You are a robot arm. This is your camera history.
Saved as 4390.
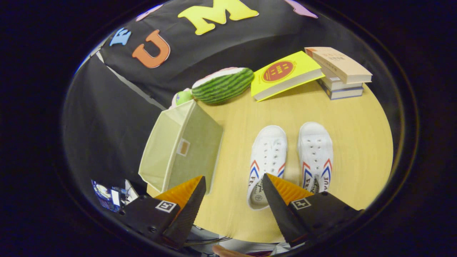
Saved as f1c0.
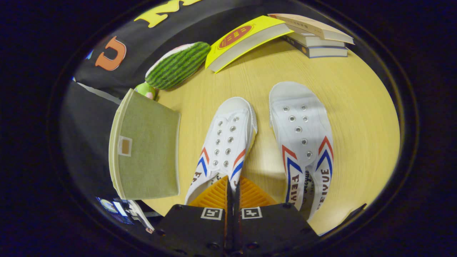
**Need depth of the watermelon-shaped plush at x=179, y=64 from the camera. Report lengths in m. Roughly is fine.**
0.29 m

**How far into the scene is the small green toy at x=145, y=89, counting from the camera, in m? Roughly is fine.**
0.39 m

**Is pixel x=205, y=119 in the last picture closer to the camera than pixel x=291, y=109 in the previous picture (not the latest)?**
yes

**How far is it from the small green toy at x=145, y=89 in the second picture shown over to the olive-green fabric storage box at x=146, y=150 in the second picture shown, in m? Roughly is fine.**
0.39 m

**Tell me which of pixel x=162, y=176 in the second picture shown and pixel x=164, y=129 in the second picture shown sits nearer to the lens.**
pixel x=162, y=176 in the second picture shown

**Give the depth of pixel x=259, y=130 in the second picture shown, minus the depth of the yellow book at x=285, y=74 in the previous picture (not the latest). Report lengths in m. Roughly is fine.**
-0.11 m

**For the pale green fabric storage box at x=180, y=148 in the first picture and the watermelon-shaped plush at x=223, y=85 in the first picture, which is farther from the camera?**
the watermelon-shaped plush

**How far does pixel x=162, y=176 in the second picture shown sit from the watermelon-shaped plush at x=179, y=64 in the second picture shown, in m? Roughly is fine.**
0.38 m

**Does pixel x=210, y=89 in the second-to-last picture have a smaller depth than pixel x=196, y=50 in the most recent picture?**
no

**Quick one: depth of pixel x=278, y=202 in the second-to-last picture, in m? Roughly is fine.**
0.08 m

